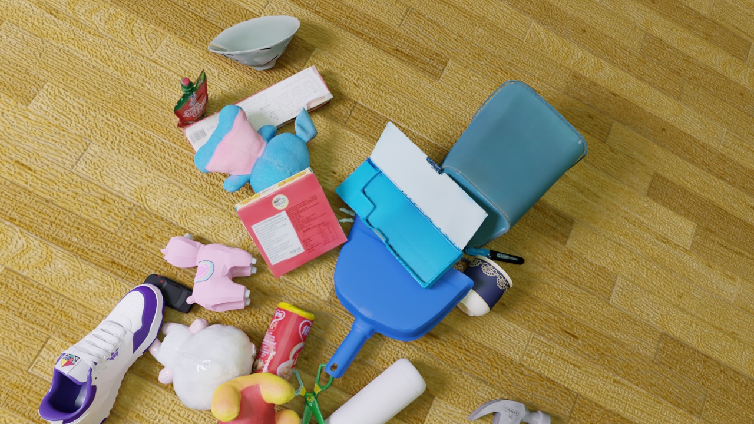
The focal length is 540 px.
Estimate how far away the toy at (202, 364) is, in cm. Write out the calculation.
Edges: (149, 350), (255, 350)
True span ~ 17.2 cm
Span in pixels = 255 - 149 = 106 px
Depth = focal length * true span / span in pixels = 540 * 17.2 / 106 = 87.6 cm
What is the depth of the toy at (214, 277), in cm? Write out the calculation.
Edges: (164, 259), (256, 259)
True span ~ 15.4 cm
Span in pixels = 256 - 164 = 92 px
Depth = focal length * true span / span in pixels = 540 * 15.4 / 92 = 90.4 cm
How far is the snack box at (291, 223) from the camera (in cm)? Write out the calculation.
Edges: (253, 242), (329, 202)
True span ~ 14.5 cm
Span in pixels = sqrt((329 - 253)**2 + (242 - 202)**2) = 86 px
Depth = focal length * true span / span in pixels = 540 * 14.5 / 86 = 91.0 cm
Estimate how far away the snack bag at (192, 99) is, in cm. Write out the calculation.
Edges: (202, 70), (190, 124)
True span ~ 9.3 cm
Span in pixels = sqrt((202 - 190)**2 + (124 - 70)**2) = 55 px
Depth = focal length * true span / span in pixels = 540 * 9.3 / 55 = 91.3 cm
